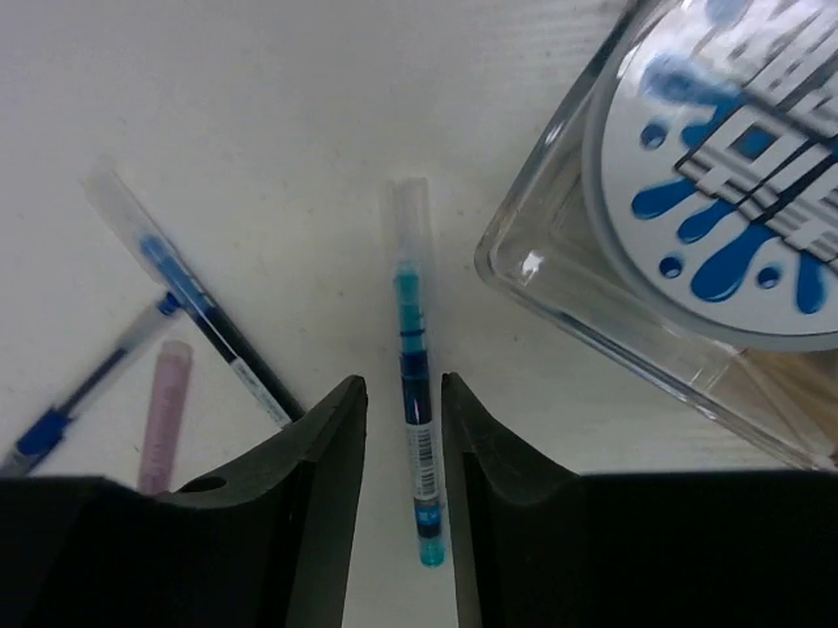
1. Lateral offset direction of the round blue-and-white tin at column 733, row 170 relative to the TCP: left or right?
The round blue-and-white tin at column 733, row 170 is positioned to the gripper's right.
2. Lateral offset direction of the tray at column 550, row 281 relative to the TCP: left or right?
The tray at column 550, row 281 is positioned to the gripper's right.
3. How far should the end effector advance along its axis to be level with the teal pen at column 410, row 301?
Measured along the approach axis, the fingertips are short of the teal pen at column 410, row 301 by 35mm.
